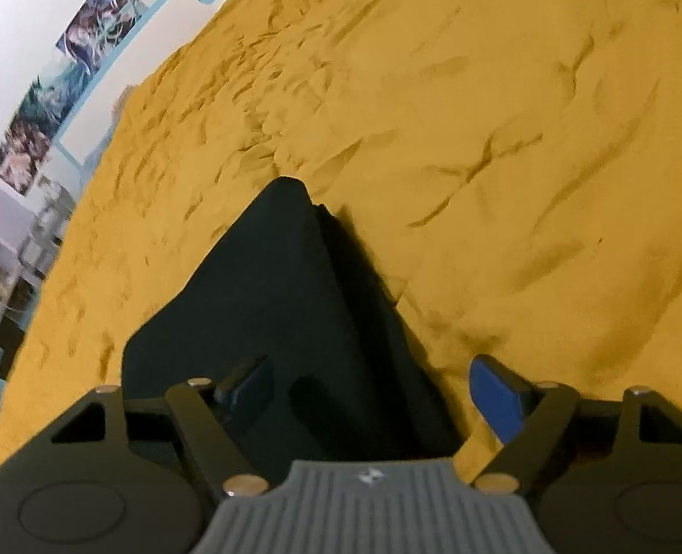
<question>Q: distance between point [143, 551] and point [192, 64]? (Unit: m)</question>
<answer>Estimated: 1.336 meters.</answer>
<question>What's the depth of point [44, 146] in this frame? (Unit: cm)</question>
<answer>Looks like 163.2 centimeters.</answer>
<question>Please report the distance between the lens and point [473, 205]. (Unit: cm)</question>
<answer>I'd estimate 16.9 centimeters.</answer>
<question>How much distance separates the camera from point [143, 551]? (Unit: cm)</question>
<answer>I'd estimate 4.3 centimeters.</answer>
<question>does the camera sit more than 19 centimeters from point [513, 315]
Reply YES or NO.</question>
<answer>NO</answer>
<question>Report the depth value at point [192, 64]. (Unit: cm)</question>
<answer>111.6 centimeters or so.</answer>
